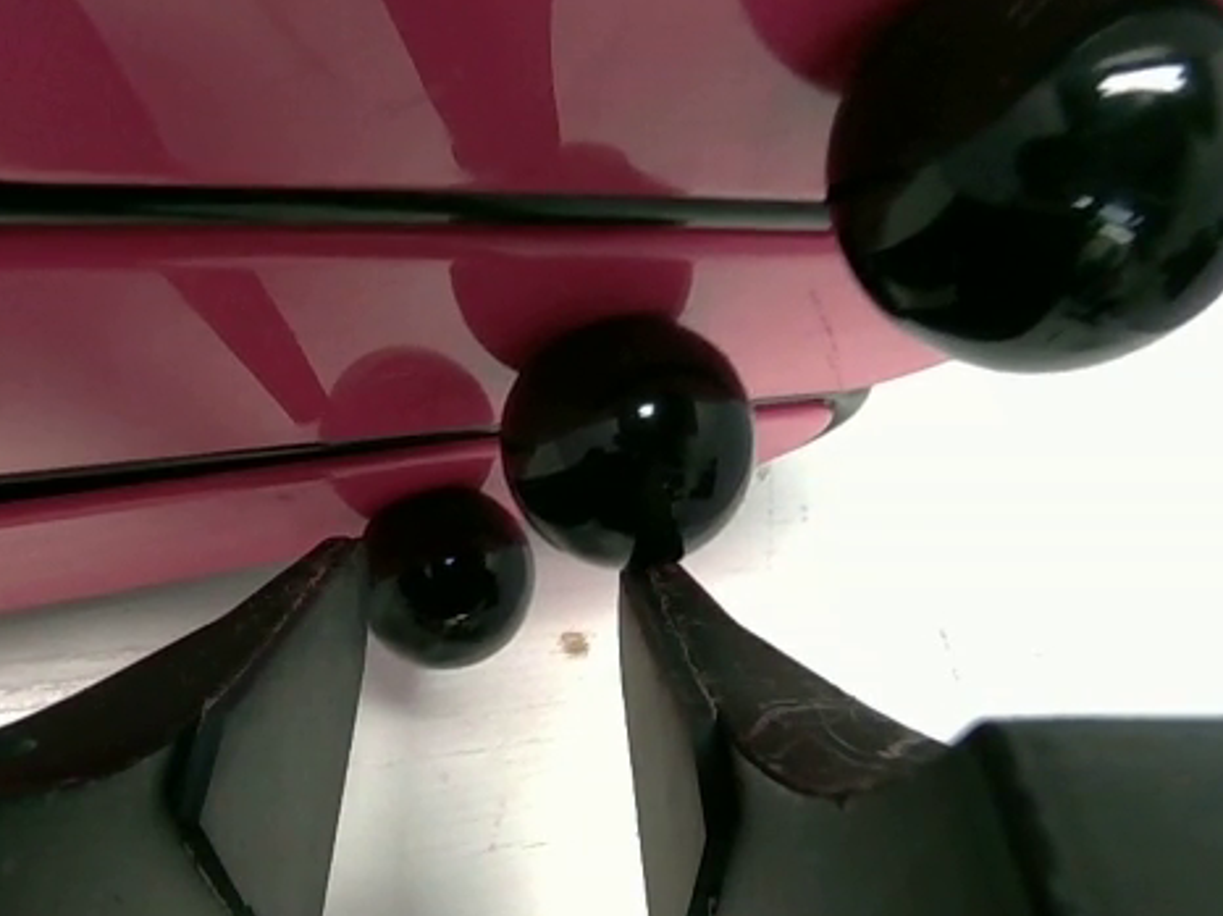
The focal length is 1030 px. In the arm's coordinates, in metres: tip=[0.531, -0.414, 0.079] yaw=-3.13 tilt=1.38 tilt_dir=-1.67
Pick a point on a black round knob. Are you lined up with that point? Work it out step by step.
Black round knob: at (1056, 135)
Going straight down, the gripper lands at: (489, 561)
Gap right in the picture ≈ -0.008 m (measured in the arm's xy plane; from this camera angle, the point appears right of the landing spot)
Gap up in the picture ≈ -0.005 m (measured in the arm's xy plane; from this camera angle, the point appears above the landing spot)
Picture right, in the arm's axes = (cos(yaw), sin(yaw)) = (cos(-3.13), sin(-3.13)) = (-1.000, -0.012)
Picture up, in the arm's axes = (-sin(yaw), cos(yaw)) = (0.012, -1.000)
Move = gap right * picture right + gap up * picture up = -0.008 * (-1.000, -0.012) + (-0.005) * (0.012, -1.000) = (0.008, 0.005) m
Goal = tip + move = (0.531, -0.414) + (0.008, 0.005) = (0.539, -0.409) m
Length of the move = sqrt(0.008^2 + 0.005^2) = 0.009 m
Lined up (within 0.02 m)? 0.009 < 0.02, so yes
